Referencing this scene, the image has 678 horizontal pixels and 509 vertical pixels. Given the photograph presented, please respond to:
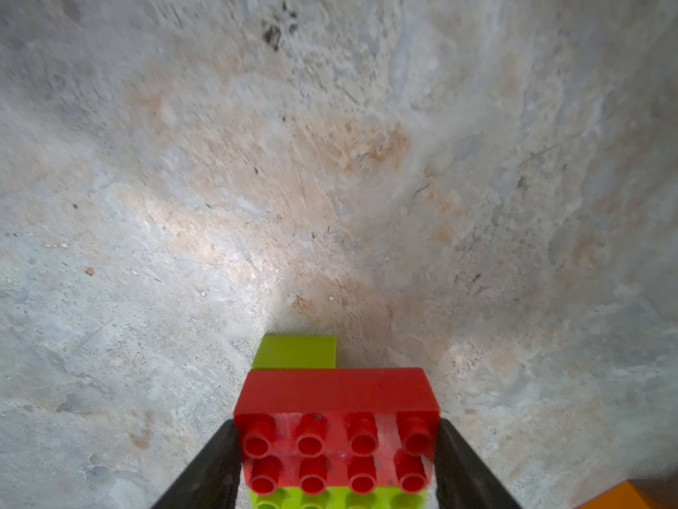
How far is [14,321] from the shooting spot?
12.5cm

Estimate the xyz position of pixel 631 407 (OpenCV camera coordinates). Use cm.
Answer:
(13.3, 6.5, 13.0)

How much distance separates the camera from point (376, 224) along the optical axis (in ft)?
0.350

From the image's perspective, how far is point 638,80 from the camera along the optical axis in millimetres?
91

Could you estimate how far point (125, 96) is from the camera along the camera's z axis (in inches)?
3.75

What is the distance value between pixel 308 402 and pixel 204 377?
7.4cm

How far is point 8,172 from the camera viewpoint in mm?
104

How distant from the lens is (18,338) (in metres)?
0.127

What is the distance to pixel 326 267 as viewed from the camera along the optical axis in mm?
112

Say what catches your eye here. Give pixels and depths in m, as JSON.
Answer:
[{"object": "red brick", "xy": [335, 393], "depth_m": 0.087}]

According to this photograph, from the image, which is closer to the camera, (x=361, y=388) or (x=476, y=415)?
(x=361, y=388)

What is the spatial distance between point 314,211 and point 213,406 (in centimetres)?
10.6

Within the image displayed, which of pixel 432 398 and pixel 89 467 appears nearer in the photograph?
pixel 432 398

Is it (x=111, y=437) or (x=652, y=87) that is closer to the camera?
(x=652, y=87)

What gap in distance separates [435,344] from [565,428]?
0.080 m

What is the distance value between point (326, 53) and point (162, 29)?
0.051 m

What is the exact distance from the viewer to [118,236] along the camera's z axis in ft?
0.364

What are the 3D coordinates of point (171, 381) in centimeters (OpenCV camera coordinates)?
(-8.1, 5.7, 13.3)
